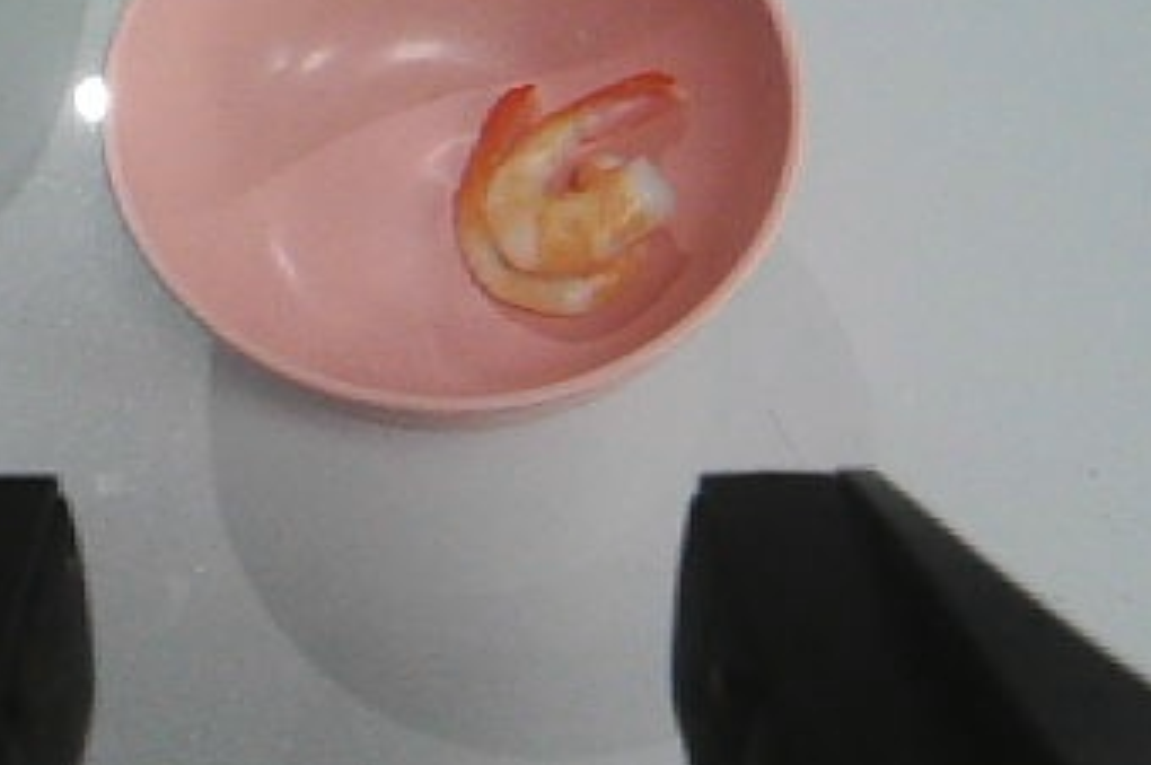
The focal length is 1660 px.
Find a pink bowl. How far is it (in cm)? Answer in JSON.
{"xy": [319, 42], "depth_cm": 37.2}
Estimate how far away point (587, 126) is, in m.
0.359
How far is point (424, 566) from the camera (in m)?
0.334
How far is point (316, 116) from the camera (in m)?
0.371
